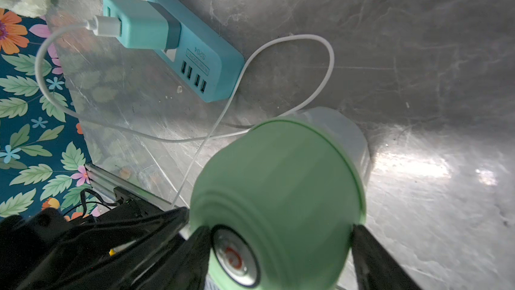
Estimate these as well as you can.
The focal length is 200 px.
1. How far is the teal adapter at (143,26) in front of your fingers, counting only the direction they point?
12.0 centimeters.
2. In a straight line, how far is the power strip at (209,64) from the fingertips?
14.7 centimeters.
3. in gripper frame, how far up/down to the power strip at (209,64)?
4.9 centimeters up.
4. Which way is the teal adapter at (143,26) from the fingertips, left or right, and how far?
11.2 centimeters to the left.
